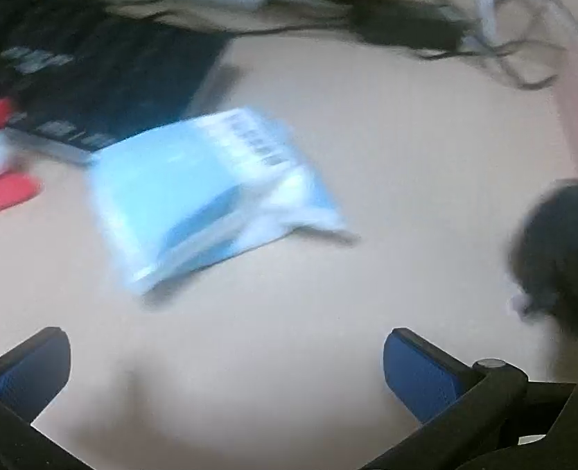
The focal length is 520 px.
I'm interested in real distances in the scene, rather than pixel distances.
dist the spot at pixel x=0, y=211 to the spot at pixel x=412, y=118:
29 cm.
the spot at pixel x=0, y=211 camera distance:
24 cm.
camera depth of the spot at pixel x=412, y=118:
38 cm.
